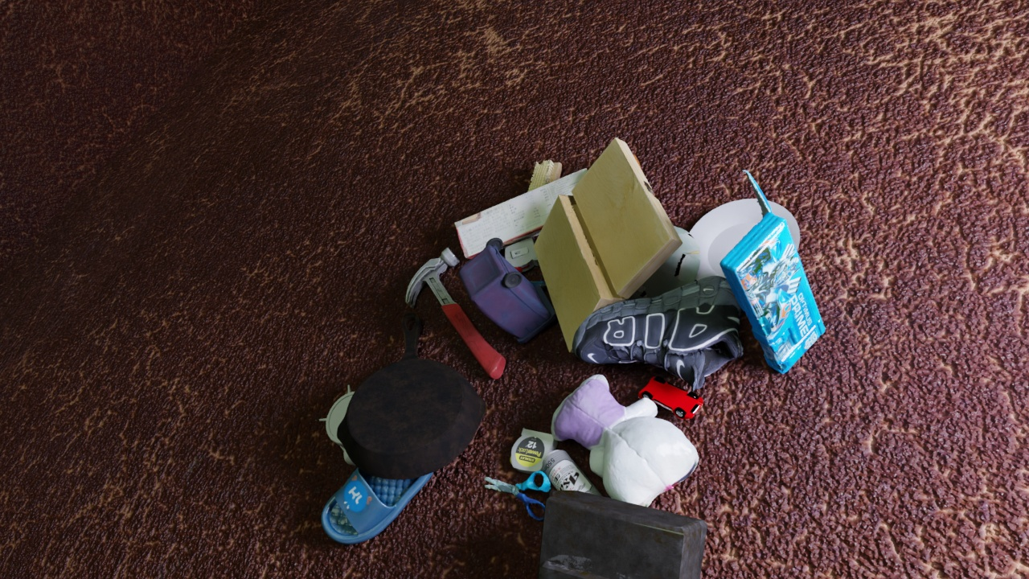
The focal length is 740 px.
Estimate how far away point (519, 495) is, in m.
1.066
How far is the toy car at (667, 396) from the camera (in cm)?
104.2
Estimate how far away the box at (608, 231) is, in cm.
116.3
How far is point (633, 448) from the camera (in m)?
0.968
